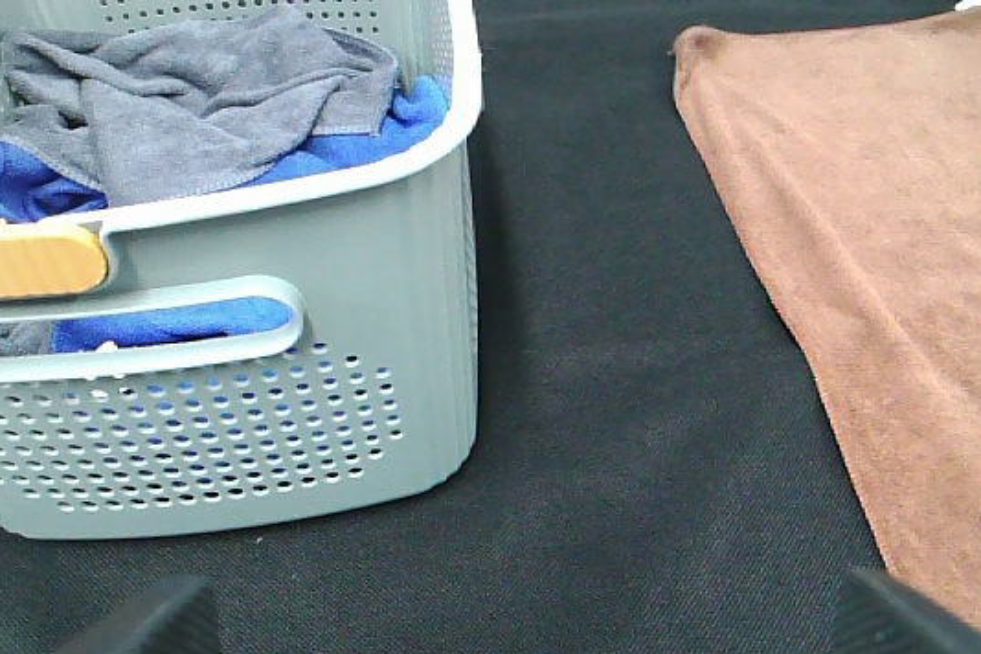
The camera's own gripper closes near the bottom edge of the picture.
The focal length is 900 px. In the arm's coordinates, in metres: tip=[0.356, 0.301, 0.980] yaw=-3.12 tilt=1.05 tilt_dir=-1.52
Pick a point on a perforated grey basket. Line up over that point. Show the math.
Perforated grey basket: at (337, 412)
Spot straight below the gripper: below the picture
Offset right in the picture ~ -0.080 m
Offset up in the picture ~ 0.176 m
Picture right, in the arm's axes = (cos(yaw), sin(yaw)) = (cos(-3.12), sin(-3.12)) = (-1.000, -0.022)
Picture up, in the arm's axes = (-sin(yaw), cos(yaw)) = (0.022, -1.000)
Move = offset right * picture right + offset up * picture up = -0.080 * (-1.000, -0.022) + 0.176 * (0.022, -1.000) = (0.084, -0.174) m
Target = tip + move = (0.356, 0.301) + (0.084, -0.174) = (0.440, 0.127) m
Distance to move = sqrt(0.084**2 + (-0.174)**2) = 0.193 m
Already lined up (within 0.02 m)? 0.193 >= 0.02, so no
